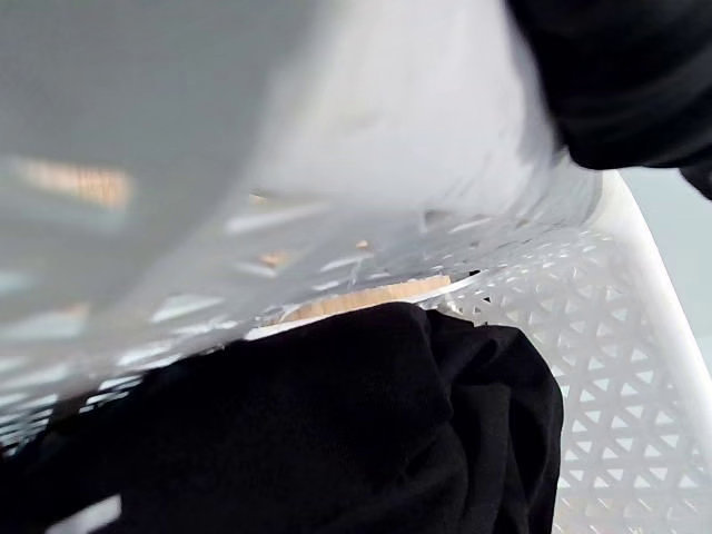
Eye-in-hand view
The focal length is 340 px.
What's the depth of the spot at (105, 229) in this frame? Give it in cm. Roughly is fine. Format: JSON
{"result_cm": 3}
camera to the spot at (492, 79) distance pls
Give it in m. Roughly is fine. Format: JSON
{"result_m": 0.04}
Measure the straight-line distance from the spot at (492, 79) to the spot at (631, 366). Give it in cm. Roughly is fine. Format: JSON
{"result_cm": 15}
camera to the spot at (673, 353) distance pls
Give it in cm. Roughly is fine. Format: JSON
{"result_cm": 13}
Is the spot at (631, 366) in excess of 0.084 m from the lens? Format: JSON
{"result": true}
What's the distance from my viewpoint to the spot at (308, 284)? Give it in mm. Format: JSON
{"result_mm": 74}
